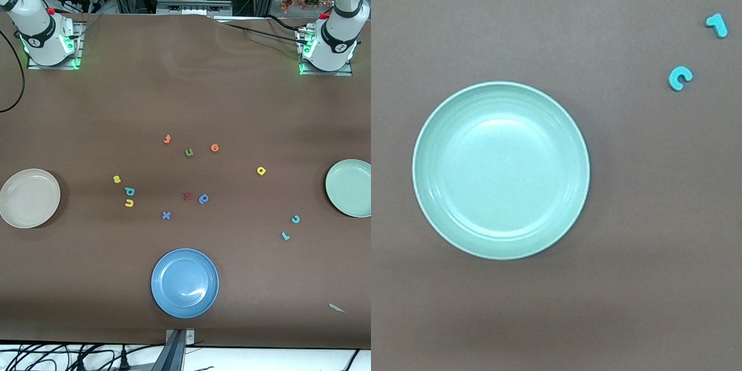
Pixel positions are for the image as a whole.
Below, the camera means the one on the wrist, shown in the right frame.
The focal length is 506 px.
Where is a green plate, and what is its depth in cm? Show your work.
Position in the image: (503, 169)
Opposite edges: (411, 171), (590, 171)
Size in the image = 590 - 411 = 179 px
Actual size ~ 19.9 cm
Distance from the camera = focal length * actual size / size in the image = 506 * 19.9 / 179 = 56.3 cm
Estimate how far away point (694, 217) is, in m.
0.59
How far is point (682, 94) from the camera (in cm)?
56.2
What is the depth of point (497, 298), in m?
0.62
